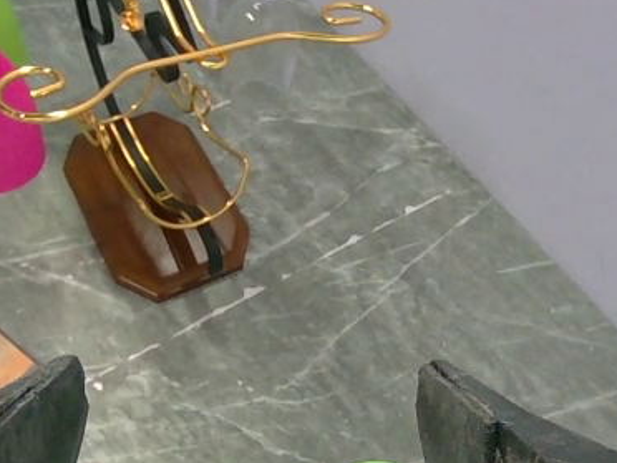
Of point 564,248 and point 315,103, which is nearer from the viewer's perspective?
point 564,248

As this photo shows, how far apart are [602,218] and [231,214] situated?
34.7cm

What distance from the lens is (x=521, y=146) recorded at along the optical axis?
661mm

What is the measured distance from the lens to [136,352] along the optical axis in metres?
0.563

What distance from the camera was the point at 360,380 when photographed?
1.885ft

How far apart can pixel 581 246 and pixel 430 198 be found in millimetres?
156

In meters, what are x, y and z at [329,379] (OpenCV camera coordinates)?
(0.018, 0.131, 0.572)

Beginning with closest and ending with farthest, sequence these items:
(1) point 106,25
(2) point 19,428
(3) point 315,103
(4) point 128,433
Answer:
(2) point 19,428, (4) point 128,433, (1) point 106,25, (3) point 315,103

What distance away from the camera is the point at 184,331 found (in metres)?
0.581

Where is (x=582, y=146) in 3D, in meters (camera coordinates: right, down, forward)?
(0.244, -0.074, 0.600)

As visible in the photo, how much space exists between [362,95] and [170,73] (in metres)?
0.359

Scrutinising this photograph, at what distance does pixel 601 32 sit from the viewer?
0.545m

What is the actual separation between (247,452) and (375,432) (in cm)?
11.1

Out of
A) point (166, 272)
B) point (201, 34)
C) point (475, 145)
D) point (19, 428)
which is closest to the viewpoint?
point (19, 428)

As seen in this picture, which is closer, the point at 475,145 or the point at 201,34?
the point at 201,34

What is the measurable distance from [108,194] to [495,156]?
0.396m

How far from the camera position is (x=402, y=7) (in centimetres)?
72.6

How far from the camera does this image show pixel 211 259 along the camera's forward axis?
1.790 feet

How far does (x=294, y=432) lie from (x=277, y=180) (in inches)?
10.65

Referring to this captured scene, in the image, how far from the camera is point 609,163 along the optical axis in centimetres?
58.3

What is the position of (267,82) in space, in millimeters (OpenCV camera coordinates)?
(-48, -171, 772)

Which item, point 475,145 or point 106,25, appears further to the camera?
point 475,145

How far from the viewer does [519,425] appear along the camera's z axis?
0.329 feet
